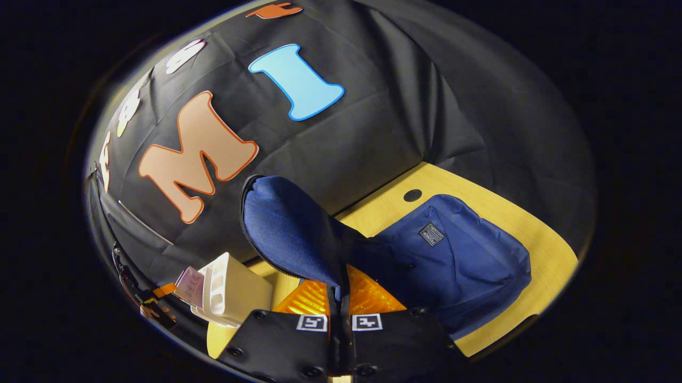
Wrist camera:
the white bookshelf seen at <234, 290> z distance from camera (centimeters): 30.7
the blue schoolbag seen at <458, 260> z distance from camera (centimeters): 19.4
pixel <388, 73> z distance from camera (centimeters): 36.9
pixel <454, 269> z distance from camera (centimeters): 18.7
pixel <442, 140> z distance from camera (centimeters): 48.1
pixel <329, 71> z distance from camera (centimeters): 34.8
